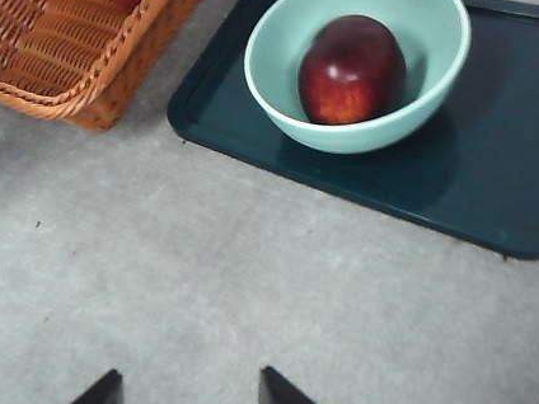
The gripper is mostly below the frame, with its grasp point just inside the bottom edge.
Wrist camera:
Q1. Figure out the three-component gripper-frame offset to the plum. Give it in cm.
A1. It needs 9 centimeters right, 5 centimeters up and 22 centimeters forward.

